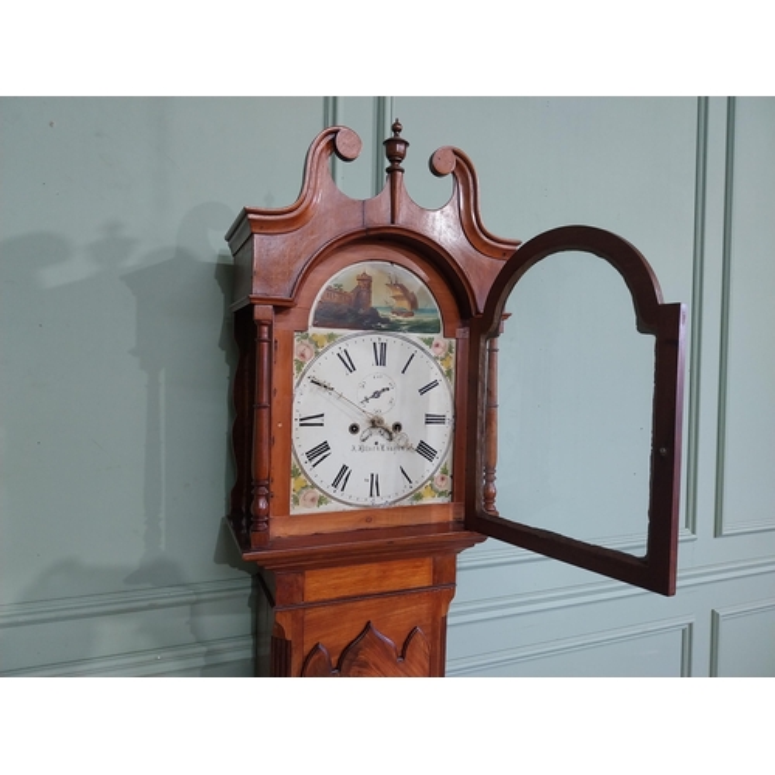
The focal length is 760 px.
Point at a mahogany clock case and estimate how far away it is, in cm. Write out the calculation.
Pixel: (473, 332)
Endpoints: (231, 248), (673, 518)
Size in the image = √((673 − 231)² + (518 − 248)²) = 518 px
Actual size ≈ 93.6 cm
Depth = focal length × actual size ÷ size in the image = 760 × 93.6 ÷ 518 = 137.3 cm
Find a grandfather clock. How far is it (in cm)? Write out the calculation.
Pixel: (399, 411)
Endpoints: (380, 671), (399, 127)
Size in the image = √((399 − 380)² + (671 − 127)²) = 544 px
Actual size ≈ 101.6 cm
Depth = focal length × actual size ÷ size in the image = 760 × 101.6 ÷ 544 = 141.9 cm
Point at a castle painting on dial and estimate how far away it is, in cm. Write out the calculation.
Pixel: (377, 301)
Endpoints: (318, 298), (437, 306)
Size in the image = √((437 − 318)² + (306 − 298)²) = 119 px
Actual size ≈ 22.5 cm
Depth = focal length × actual size ÷ size in the image = 760 × 22.5 ÷ 119 = 143.7 cm
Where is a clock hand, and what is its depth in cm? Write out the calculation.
Pixel: (344, 397)
Endpoints: (310, 377), (382, 423)
Size in the image = √((382 − 310)² + (423 − 377)²) = 85 px
Actual size ≈ 16.0 cm
Depth = focal length × actual size ÷ size in the image = 760 × 16.0 ÷ 85 = 143.1 cm
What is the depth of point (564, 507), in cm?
175.2
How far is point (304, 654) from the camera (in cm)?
142.1
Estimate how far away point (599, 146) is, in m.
1.947
